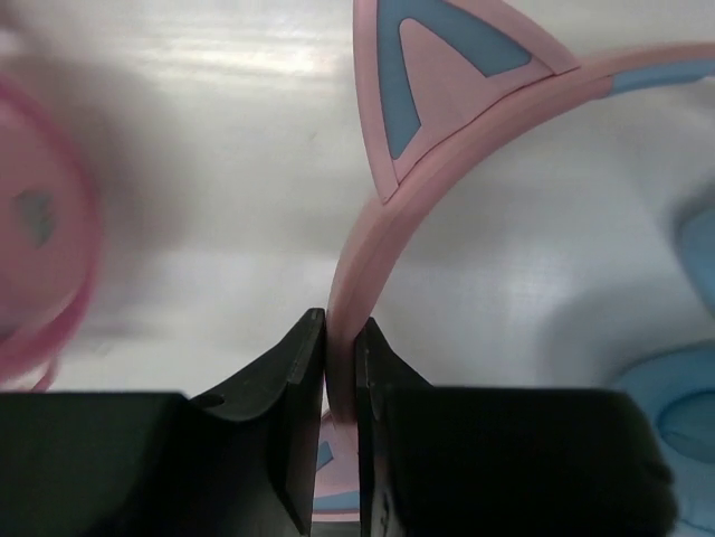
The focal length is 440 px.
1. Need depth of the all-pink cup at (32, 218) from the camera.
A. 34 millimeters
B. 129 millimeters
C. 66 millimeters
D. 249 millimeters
B
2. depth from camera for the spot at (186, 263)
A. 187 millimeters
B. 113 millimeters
A
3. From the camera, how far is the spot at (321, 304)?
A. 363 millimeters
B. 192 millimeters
B
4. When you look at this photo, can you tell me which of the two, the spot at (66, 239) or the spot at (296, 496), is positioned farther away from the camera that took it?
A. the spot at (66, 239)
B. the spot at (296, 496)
A
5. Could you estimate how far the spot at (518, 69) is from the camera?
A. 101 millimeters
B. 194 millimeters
A
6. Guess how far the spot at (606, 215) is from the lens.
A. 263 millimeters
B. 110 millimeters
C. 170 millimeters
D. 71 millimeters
C
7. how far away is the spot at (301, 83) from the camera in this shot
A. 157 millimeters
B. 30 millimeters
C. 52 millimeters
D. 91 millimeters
A
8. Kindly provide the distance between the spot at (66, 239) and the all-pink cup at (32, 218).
15 millimeters.
